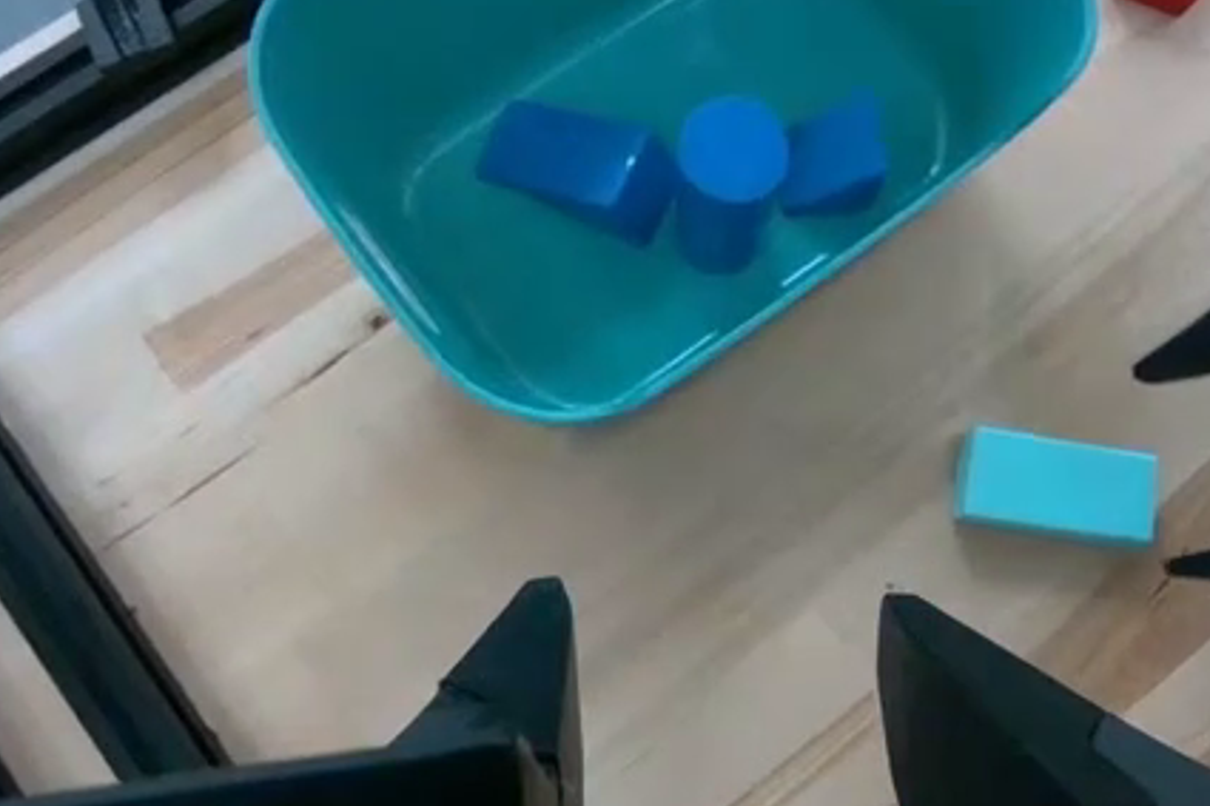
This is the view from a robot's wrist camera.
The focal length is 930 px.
Determine whether the block is wider than 74 mm. Yes or no?

no

How far are the block @ (x=1054, y=488) and the teal bin @ (x=573, y=314) from each other (millimetres)?

That's roughly 166 mm.

Length of the block (millimetres)?

65 mm end to end.

What's the depth to the block (millimetres)?

Looks like 292 mm.

What's the depth of the teal bin in this frame (millimetres)?

Close to 306 mm.

